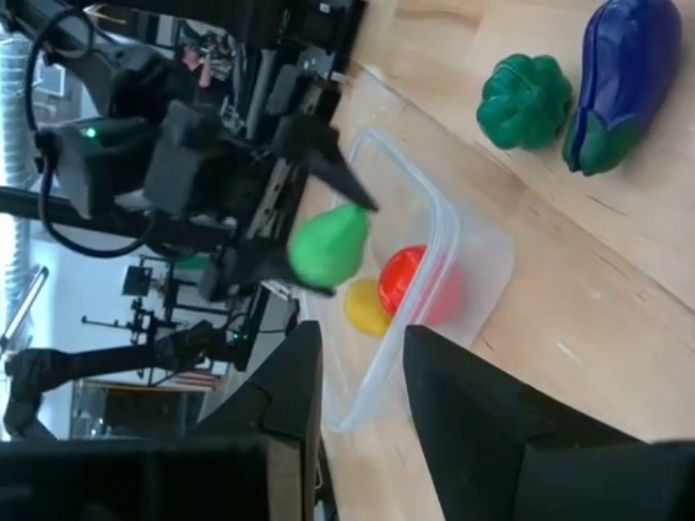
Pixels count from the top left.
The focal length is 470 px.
Query: Does reaching the purple toy eggplant with the camera take a longer move than reaching the yellow toy lemon?
Result: no
Query: To start with the rightmost of the two items in the image, which should the arm pick up, the purple toy eggplant or the yellow toy lemon?
Result: the purple toy eggplant
Query: A person stands opposite the camera, facing it. Is 'reach left from the purple toy eggplant' the right advice for getting the yellow toy lemon?
Result: no
Query: For the yellow toy lemon and the purple toy eggplant to be equally far from the camera by moving only the purple toy eggplant, should the purple toy eggplant go toward the camera or away from the camera?
Result: away from the camera
Query: In pixel coordinates with the origin at the top-left and y increasing downward, which has the smaller y value: the purple toy eggplant or the yellow toy lemon?
Result: the purple toy eggplant
